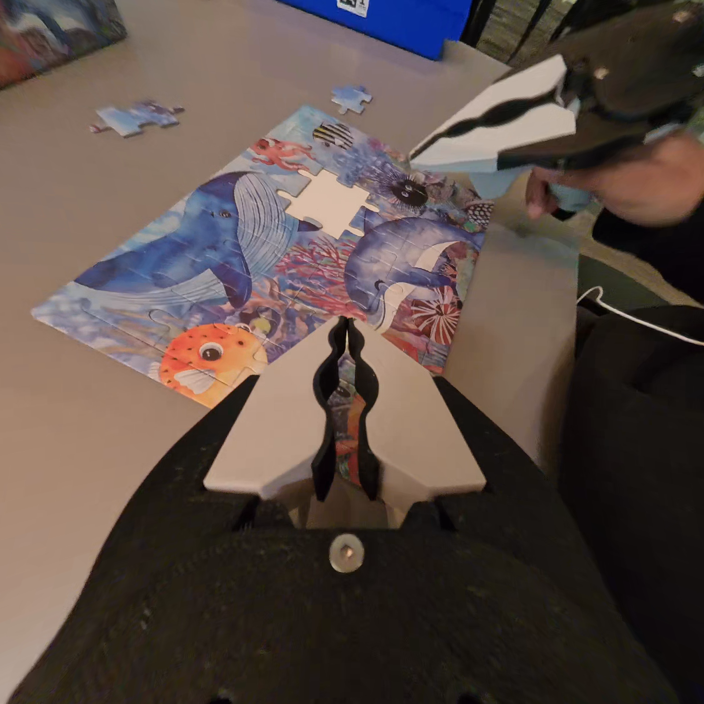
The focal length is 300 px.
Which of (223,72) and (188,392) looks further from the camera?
(223,72)

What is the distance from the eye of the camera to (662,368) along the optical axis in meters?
0.181

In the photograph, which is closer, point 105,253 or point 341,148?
point 105,253

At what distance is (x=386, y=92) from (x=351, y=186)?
195mm

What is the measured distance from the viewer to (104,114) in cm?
22.9

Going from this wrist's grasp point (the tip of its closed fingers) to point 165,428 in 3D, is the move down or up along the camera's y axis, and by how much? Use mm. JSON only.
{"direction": "down", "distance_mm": 52}

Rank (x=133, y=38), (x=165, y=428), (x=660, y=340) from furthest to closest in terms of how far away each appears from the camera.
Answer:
(x=133, y=38) > (x=660, y=340) > (x=165, y=428)

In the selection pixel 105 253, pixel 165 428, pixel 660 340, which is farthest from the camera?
pixel 660 340

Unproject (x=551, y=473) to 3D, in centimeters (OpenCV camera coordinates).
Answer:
(12.3, 7.5, 18.3)

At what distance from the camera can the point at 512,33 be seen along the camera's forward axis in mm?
2631

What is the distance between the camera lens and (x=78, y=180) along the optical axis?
0.197m

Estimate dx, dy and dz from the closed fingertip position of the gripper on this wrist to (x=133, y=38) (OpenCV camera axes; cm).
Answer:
(-21.0, -28.7, 13.1)

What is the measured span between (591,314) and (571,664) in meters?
0.308

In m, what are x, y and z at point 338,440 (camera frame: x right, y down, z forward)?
(-0.007, 0.048, 0.160)

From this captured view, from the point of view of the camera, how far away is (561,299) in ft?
0.849

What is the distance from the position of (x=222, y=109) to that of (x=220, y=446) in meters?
0.322

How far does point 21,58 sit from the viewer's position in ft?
0.722

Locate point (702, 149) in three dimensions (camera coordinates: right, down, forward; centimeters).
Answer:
(22.1, -12.7, 18.6)

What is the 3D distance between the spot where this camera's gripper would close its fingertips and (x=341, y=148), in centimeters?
22.0

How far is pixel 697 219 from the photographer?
19.9 cm

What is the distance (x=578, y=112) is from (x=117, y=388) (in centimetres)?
29.8

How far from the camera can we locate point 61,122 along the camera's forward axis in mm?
216

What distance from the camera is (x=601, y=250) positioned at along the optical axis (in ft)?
1.067

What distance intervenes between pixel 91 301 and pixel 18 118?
0.562 feet

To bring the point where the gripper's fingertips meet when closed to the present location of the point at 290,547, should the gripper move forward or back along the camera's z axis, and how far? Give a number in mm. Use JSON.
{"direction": "back", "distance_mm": 102}

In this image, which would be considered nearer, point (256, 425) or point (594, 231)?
point (256, 425)

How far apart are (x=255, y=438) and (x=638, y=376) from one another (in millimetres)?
227
